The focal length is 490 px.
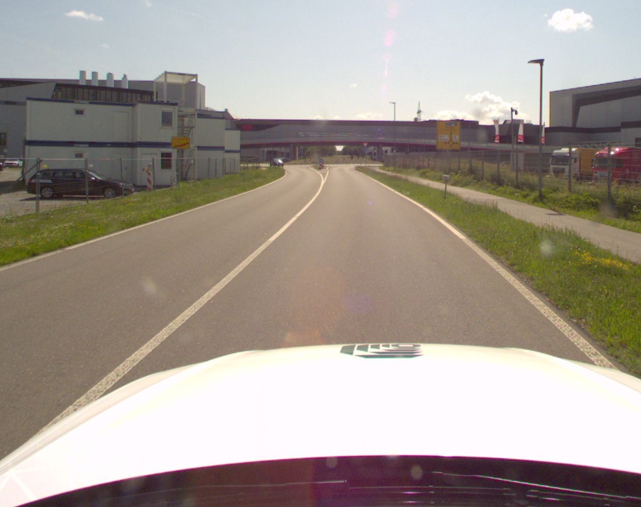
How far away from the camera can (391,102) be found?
178ft

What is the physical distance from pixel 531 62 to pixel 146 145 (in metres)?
25.1

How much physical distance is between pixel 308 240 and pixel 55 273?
13.4ft

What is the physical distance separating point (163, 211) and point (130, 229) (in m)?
2.76

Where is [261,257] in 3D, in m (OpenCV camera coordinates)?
(-0.89, 0.03, 8.09)

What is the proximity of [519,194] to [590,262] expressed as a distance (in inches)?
540

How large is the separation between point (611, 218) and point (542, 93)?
6.60 m

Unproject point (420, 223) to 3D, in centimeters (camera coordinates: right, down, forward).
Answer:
(234, -69, 1126)

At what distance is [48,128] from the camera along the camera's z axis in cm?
3244

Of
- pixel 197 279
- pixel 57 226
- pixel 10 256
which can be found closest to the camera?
pixel 197 279

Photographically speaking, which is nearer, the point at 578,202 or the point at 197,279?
the point at 197,279

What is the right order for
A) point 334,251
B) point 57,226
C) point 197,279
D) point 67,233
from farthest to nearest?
point 57,226 → point 67,233 → point 334,251 → point 197,279

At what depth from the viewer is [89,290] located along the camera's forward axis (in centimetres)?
654

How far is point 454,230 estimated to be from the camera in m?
10.1

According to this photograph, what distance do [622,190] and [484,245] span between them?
7.99m

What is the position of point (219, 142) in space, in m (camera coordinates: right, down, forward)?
(-8.98, -9.98, 44.57)

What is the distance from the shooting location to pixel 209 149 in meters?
44.3

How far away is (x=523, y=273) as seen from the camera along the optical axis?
6.36 meters

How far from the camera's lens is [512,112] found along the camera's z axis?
92.4 feet

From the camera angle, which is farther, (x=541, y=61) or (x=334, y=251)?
(x=541, y=61)

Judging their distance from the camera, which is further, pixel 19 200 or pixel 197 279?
pixel 19 200

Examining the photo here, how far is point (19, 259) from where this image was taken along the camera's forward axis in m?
8.63

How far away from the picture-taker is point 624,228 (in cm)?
1087
